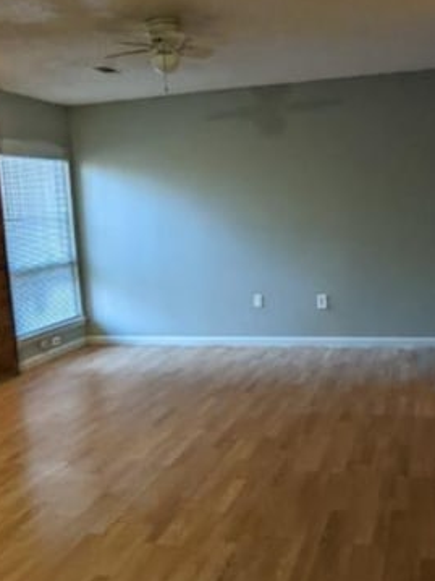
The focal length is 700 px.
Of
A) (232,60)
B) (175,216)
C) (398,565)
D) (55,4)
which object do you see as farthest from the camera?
(175,216)

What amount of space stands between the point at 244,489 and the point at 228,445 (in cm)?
65

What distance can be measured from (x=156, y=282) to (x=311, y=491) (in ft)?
13.4

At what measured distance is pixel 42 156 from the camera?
671 cm

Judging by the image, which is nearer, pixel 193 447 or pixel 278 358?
pixel 193 447

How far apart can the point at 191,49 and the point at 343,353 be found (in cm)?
284

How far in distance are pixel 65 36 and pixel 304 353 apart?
131 inches

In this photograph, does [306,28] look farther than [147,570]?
Yes

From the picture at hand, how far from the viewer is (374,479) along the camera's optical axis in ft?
11.0

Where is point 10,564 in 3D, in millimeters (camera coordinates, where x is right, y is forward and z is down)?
(-818, 2660, 1083)

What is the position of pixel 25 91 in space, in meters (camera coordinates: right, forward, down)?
(-1.66, 6.21, -1.68)

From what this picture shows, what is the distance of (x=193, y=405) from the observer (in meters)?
4.85

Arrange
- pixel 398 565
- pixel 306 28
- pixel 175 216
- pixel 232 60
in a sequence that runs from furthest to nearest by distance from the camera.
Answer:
pixel 175 216 → pixel 232 60 → pixel 306 28 → pixel 398 565

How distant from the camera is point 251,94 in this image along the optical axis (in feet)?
21.5

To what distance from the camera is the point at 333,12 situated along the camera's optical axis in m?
4.16

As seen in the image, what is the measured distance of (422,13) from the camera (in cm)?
429

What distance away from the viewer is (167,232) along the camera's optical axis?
696 centimetres

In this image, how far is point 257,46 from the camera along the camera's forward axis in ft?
16.2

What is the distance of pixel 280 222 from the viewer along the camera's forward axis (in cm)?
660

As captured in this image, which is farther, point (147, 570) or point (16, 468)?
point (16, 468)

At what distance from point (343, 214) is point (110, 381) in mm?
2567

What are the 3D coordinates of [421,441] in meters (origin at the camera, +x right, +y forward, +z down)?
(1.14, 3.85, 0.85)

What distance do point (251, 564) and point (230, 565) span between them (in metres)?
0.08
